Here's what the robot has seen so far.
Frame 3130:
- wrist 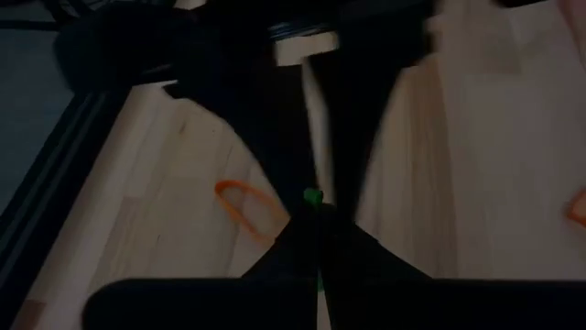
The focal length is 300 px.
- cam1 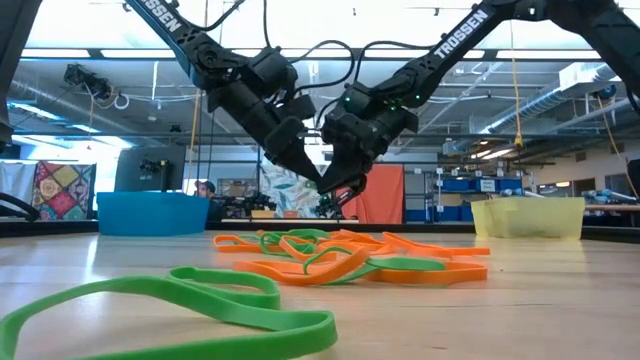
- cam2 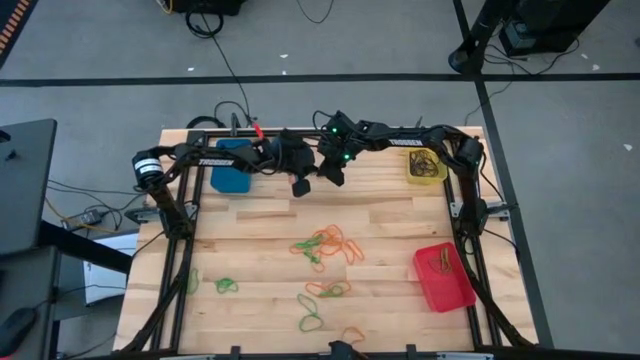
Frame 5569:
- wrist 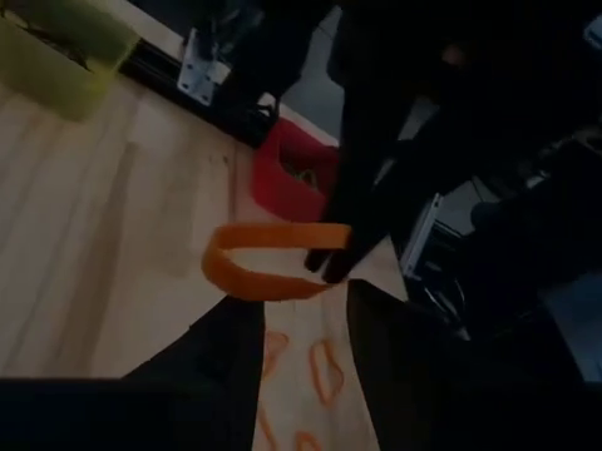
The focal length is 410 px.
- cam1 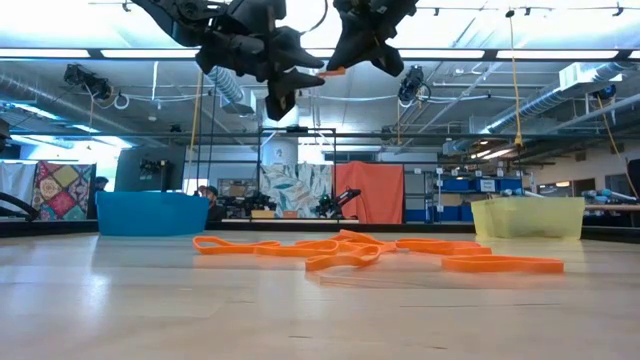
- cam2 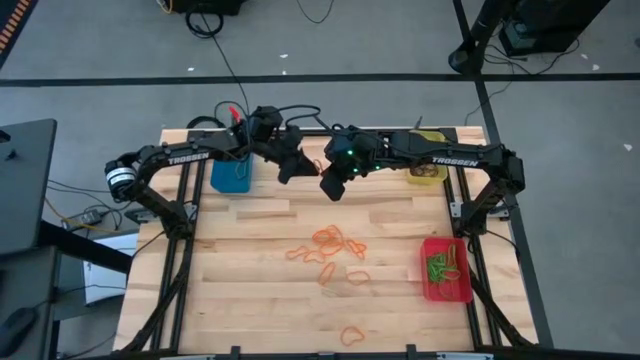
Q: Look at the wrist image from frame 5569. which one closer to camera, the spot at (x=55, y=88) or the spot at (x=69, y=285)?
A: the spot at (x=69, y=285)
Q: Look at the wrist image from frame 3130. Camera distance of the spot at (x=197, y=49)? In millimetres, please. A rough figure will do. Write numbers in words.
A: ninety-eight millimetres
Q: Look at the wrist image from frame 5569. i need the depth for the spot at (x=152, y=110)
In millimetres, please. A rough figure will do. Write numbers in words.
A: four hundred ninety-eight millimetres
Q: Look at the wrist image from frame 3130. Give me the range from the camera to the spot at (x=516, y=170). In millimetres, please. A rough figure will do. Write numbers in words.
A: two hundred five millimetres
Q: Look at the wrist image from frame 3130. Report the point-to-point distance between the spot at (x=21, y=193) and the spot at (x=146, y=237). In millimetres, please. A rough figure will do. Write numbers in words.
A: one hundred two millimetres
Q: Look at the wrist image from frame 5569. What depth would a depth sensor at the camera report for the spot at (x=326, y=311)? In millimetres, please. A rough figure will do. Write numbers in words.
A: five hundred two millimetres
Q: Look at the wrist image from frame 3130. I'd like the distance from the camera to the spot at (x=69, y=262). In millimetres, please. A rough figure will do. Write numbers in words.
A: two hundred two millimetres
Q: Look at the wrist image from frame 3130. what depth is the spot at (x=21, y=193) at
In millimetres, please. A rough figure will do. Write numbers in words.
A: two hundred fourteen millimetres
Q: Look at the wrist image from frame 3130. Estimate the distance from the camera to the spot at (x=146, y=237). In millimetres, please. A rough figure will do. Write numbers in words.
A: two hundred five millimetres
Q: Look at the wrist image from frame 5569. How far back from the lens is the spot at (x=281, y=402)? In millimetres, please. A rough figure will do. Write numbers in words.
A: three hundred seventy-nine millimetres
